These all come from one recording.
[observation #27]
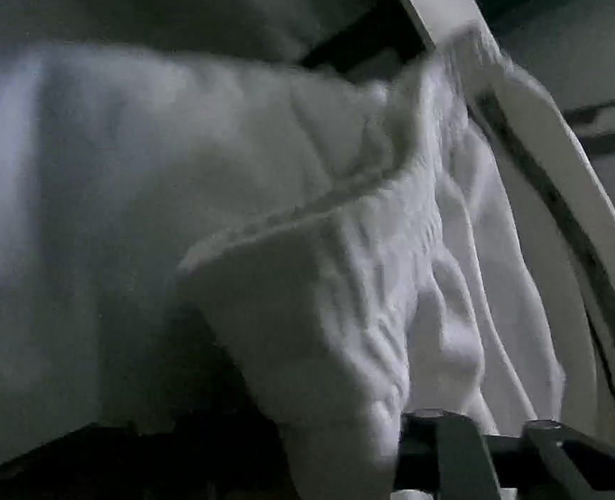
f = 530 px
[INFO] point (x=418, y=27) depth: 0.9 meters
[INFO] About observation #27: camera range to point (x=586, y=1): 1.4 meters
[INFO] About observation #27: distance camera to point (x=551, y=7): 1.5 meters
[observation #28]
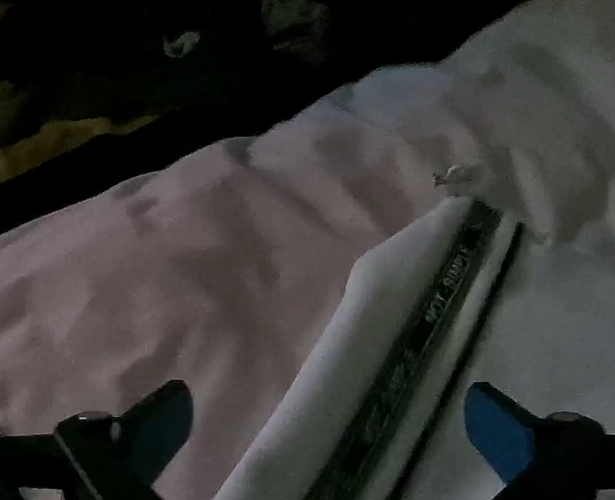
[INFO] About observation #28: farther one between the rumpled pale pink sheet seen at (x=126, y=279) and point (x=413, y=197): point (x=413, y=197)
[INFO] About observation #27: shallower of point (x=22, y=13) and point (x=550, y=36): point (x=22, y=13)
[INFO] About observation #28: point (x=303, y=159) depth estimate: 0.3 meters
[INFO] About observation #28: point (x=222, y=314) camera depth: 0.2 meters
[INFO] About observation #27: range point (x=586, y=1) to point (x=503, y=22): 0.3 meters
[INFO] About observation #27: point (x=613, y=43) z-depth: 1.4 meters
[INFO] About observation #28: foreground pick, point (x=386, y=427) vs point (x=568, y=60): point (x=386, y=427)
